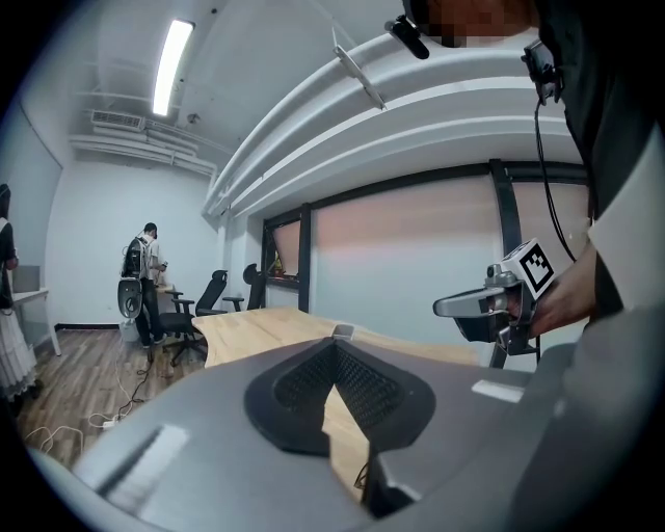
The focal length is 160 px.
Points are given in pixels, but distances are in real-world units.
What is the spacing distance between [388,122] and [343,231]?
3.162 feet

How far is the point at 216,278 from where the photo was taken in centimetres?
187.0

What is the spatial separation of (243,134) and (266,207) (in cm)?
162.9

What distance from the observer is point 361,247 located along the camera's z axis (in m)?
1.355

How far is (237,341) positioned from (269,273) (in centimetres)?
179.5

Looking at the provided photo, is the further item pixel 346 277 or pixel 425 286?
pixel 346 277

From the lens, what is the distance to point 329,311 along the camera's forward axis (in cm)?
154.4

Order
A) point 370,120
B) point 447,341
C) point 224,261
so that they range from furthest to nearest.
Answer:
point 224,261
point 447,341
point 370,120

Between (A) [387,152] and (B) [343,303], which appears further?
(B) [343,303]

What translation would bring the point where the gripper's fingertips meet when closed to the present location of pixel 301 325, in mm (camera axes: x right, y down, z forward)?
(-193, 335, 815)

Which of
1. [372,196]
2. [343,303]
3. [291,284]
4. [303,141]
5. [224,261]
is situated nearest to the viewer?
[303,141]

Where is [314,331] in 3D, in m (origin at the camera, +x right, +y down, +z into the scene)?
(-0.097, 0.387, 0.835)

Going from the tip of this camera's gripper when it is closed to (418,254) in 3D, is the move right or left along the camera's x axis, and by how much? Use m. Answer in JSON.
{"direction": "right", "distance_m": 0.619}

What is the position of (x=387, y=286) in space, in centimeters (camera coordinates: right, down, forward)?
(43.7, 18.2, 118.9)

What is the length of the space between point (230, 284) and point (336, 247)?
2137 mm

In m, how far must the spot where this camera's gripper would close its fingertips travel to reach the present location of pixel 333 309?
1.465

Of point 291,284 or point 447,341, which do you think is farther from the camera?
point 291,284

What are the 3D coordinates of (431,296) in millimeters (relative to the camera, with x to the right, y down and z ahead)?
(700, 234, 976)

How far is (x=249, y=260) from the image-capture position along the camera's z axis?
2155 millimetres

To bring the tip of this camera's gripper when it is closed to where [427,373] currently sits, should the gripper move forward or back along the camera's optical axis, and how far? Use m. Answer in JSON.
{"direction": "back", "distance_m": 0.057}

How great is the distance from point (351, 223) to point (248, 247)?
62.23 inches

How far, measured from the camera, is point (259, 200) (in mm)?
1983

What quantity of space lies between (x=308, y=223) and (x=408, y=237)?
3.527 ft

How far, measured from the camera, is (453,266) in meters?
0.897

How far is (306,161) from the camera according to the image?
126.1cm

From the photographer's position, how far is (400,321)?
1.102m

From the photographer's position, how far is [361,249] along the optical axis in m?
1.354
